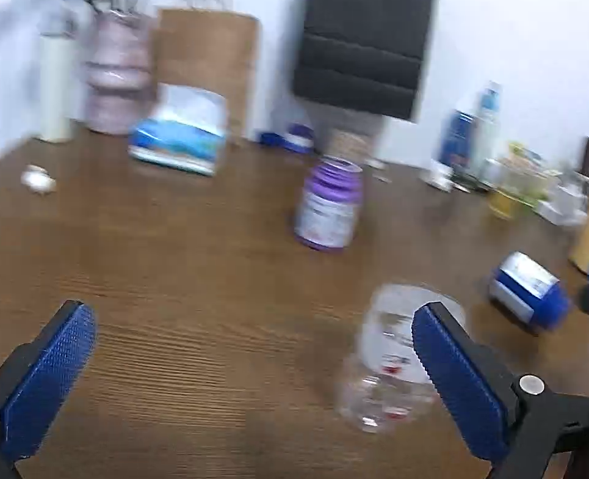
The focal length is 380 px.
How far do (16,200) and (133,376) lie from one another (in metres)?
0.30

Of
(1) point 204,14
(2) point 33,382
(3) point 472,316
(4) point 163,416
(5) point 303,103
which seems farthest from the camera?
(5) point 303,103

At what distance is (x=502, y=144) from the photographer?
0.91m

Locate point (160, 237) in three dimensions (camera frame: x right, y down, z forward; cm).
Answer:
(-14.1, 0.0, 38.2)

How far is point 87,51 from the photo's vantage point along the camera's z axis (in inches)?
21.63

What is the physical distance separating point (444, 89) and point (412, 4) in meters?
0.28

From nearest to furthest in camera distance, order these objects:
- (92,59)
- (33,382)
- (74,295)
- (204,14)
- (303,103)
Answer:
(33,382)
(74,295)
(92,59)
(204,14)
(303,103)

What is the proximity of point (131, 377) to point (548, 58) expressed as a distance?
3.818 feet

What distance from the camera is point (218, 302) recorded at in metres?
0.32

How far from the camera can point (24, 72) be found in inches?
23.96

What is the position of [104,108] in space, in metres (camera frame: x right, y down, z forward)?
(-0.352, -0.239, 0.604)

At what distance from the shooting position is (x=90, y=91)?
0.61 meters

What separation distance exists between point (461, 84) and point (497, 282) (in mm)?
614

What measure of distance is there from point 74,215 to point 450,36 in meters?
0.84

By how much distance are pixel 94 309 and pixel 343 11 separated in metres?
0.61

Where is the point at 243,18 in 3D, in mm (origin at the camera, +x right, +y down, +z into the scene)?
(-88, -412, 614)

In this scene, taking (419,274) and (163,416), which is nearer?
(163,416)

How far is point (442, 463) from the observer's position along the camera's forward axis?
215mm

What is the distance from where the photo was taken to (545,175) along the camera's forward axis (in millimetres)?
805

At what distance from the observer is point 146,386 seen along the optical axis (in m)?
0.22

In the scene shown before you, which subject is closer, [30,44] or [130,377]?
[130,377]

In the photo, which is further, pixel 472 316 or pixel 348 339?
pixel 472 316

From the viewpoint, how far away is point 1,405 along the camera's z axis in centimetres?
5.4
